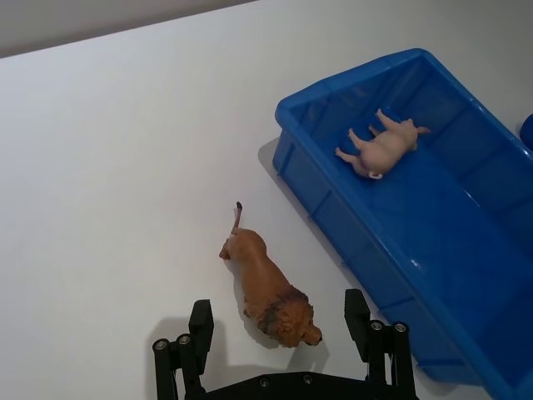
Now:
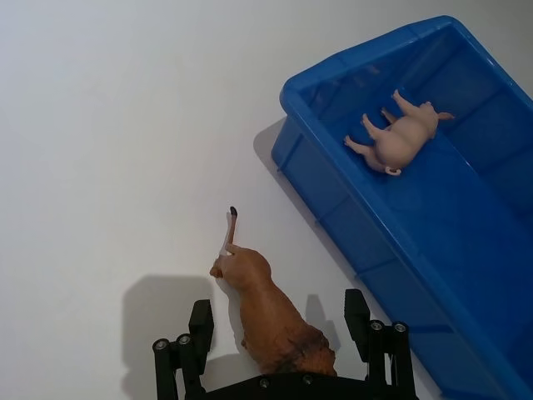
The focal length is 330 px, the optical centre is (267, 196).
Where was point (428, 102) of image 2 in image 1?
[410, 119]
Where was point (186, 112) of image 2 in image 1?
[203, 128]
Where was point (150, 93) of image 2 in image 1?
[174, 114]
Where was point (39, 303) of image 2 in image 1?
[86, 273]
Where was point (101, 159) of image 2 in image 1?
[135, 165]
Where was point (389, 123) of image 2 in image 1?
[374, 136]
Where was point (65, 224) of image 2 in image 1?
[107, 214]
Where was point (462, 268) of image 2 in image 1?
[439, 260]
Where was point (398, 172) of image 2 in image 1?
[380, 176]
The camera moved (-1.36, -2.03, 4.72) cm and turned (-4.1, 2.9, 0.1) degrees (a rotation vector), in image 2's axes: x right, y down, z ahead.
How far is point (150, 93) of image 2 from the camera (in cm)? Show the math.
In image 1: (174, 114)
Lens distortion: small
Corrected for the turn = (174, 114) rotated by (4.1, -2.9, -0.1) degrees = (153, 87)
Shift in y = 87 - 93 = -6 px, too small to triangulate
Estimated depth: about 24.1 cm
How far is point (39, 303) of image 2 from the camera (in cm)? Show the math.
In image 1: (86, 273)
Lens distortion: small
Corrected for the turn = (86, 273) rotated by (4.1, -2.9, -0.1) degrees = (67, 251)
Shift in y = 251 - 303 = -52 px
Pixels from centre = 251 - 196 = 55 px
Depth = (focal length * move down - pixels from centre * move ahead) / shift = (330 * (-2.03) - 55 * 4.72) / (-52) = (-669.9 - 259.6) / (-52) = -929.5 / (-52) = 17.9 cm
